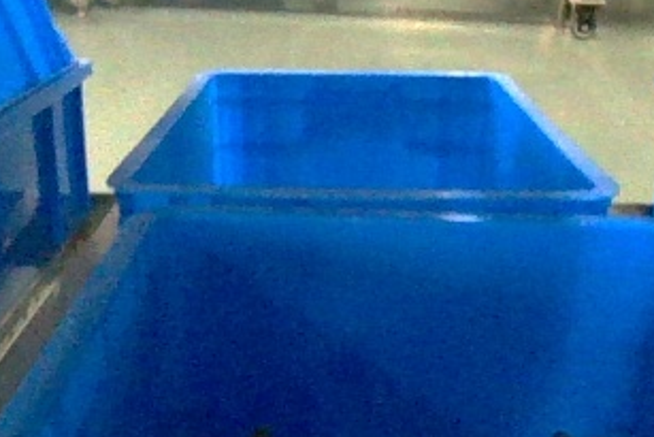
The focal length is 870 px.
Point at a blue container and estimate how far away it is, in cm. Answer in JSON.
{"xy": [431, 143], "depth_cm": 90.8}
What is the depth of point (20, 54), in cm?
73.7
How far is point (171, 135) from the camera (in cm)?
68.1
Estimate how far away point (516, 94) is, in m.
0.804
